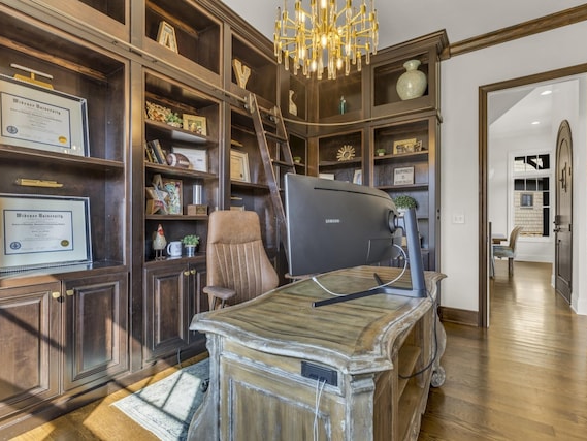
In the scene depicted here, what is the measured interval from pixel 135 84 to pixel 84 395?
1.99 m

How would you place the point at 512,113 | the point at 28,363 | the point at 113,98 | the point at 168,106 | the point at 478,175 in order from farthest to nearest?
the point at 512,113
the point at 478,175
the point at 168,106
the point at 113,98
the point at 28,363

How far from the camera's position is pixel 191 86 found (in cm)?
246

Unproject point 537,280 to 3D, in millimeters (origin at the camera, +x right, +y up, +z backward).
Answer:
(4417, -1080, -5497)

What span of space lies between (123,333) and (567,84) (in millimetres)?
6226

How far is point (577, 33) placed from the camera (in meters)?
2.80

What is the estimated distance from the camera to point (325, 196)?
3.63 ft

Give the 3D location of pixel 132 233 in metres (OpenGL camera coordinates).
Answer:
(-1.09, -0.09, -2.09)

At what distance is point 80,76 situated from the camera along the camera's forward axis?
7.13 ft

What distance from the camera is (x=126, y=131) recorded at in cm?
208

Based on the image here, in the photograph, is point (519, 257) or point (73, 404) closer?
point (73, 404)

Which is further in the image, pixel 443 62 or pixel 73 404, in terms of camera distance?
pixel 443 62

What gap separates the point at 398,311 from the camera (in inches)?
43.8

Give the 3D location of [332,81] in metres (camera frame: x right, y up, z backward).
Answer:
(0.52, 1.84, -4.06)

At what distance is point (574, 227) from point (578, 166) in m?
0.77

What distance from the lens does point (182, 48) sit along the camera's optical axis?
2.77 metres

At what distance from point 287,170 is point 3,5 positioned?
250 cm

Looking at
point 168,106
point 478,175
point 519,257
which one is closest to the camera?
point 168,106

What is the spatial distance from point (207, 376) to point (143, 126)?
1.82m

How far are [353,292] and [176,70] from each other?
6.85 ft

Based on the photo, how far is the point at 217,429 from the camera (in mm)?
1040

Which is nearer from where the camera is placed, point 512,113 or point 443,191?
point 443,191

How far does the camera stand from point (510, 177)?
8.10 metres
